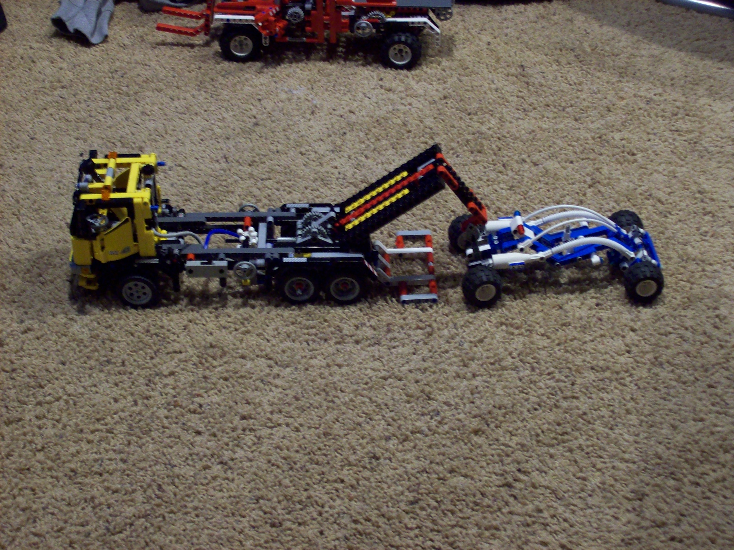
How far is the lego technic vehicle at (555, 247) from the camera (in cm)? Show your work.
Opposite edges: (451, 248), (654, 244)
Actual span: about 21.7 cm
Apparent span = sqrt((654 - 451)^2 + (248 - 244)^2) = 203 px
Focal length: about 1480 px
Depth = focal length * actual span / apparent span = 1480 * 21.7 / 203 = 158.2 cm
